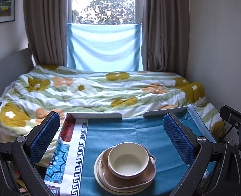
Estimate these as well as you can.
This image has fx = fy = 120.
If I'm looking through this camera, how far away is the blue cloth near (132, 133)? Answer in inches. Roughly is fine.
21 in.

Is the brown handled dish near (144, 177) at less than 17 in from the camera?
Yep.

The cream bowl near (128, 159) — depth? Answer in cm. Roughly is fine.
37 cm.

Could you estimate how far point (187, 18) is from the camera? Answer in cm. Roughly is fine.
123 cm.

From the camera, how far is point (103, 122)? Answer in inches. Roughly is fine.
23 in.

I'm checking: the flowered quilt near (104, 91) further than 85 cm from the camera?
Yep.

